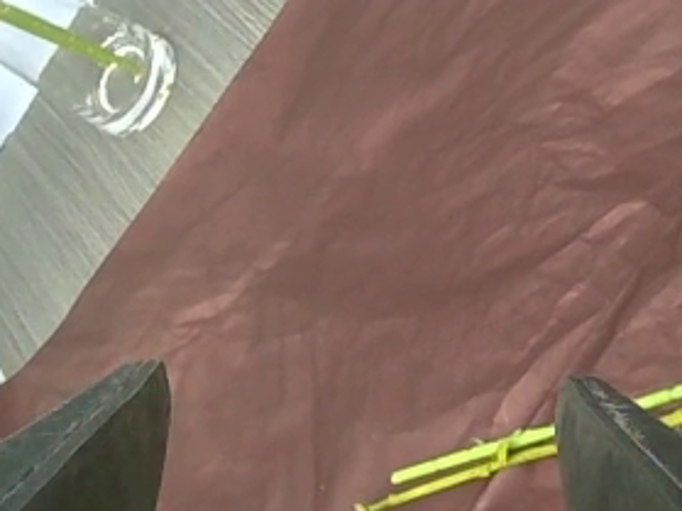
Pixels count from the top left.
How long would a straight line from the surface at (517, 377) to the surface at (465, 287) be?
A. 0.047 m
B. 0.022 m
A.
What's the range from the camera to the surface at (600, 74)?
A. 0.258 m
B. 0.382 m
B.
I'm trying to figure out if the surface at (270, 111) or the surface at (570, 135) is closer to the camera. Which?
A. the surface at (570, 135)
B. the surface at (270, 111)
A.
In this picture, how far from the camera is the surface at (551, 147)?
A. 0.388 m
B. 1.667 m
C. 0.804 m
A.
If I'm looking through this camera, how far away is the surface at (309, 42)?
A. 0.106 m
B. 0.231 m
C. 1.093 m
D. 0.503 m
D.
